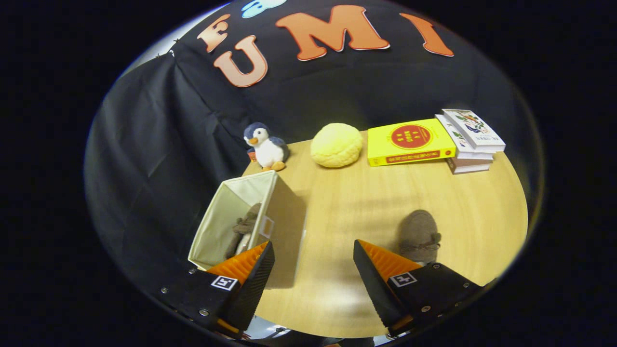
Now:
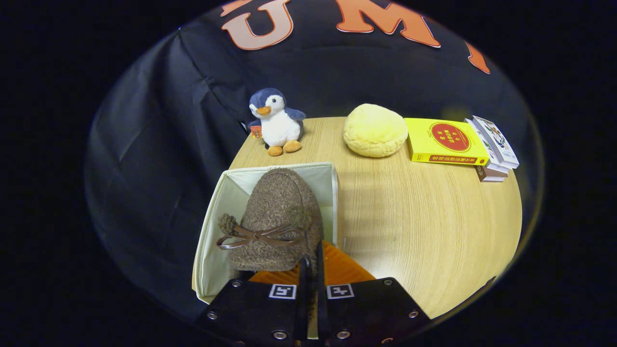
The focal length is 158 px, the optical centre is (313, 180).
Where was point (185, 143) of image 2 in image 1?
[202, 166]
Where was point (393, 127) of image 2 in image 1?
[342, 139]
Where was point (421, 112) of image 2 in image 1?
[390, 119]
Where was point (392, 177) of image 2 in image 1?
[350, 182]
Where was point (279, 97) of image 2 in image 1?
[263, 129]
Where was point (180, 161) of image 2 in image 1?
[198, 180]
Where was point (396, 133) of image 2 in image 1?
[346, 144]
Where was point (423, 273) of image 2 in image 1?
hidden
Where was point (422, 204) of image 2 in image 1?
[376, 203]
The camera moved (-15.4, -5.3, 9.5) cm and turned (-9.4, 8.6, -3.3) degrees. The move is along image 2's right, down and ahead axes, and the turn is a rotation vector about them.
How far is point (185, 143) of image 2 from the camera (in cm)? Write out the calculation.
Match in image 1: (202, 166)
Lens distortion: too large to triangulate
Depth by eye ≈ 57.6 cm
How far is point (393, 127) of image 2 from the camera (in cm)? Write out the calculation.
Match in image 1: (342, 139)
Lens distortion: too large to triangulate
Depth by eye ≈ 31.1 cm
